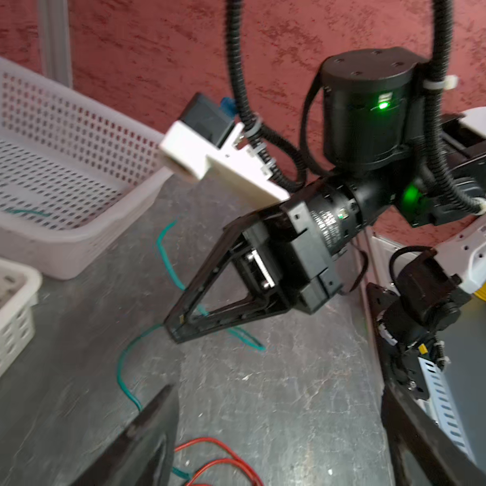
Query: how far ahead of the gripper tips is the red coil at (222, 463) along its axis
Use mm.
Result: 80 mm.
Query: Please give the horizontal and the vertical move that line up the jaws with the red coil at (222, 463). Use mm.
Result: 55 mm to the left, 205 mm down.
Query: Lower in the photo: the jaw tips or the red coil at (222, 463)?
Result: The red coil at (222, 463).
